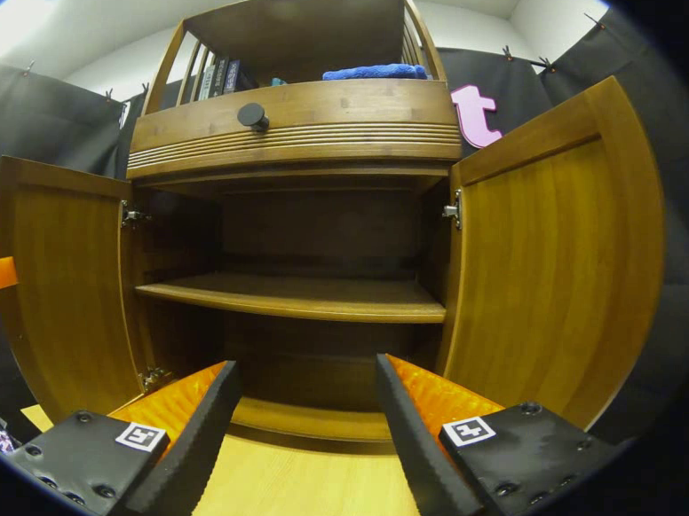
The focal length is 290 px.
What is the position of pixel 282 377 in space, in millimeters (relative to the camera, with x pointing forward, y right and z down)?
(695, -155, 369)

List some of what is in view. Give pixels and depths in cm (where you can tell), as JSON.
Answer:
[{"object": "blue cloth", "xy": [376, 72], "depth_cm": 37.8}, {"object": "double-door shoe cabinet", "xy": [300, 208], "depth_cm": 77.5}, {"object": "drawer", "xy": [300, 124], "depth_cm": 36.7}, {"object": "light wooden floor", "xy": [300, 492]}, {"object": "round dark knob", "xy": [252, 115], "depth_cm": 33.5}]

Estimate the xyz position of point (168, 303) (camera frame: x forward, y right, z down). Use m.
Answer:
(0.549, -0.394, 0.125)

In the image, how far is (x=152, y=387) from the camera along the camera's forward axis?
0.462 metres

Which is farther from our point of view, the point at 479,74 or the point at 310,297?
the point at 479,74

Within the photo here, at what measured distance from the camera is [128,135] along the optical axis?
34.17 inches

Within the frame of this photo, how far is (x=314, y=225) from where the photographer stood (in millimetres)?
777

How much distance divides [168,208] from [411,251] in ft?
2.041

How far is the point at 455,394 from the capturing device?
0.106m

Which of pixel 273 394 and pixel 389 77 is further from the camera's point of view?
pixel 273 394

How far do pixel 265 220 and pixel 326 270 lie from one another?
23.9cm

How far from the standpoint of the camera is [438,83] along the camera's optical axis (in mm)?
348

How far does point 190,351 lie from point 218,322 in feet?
0.554

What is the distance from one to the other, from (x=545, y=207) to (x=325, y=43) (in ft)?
2.560

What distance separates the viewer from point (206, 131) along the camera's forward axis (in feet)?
1.250

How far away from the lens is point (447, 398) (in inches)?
4.10

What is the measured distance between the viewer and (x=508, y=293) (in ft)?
0.778

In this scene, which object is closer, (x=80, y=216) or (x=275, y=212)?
(x=80, y=216)
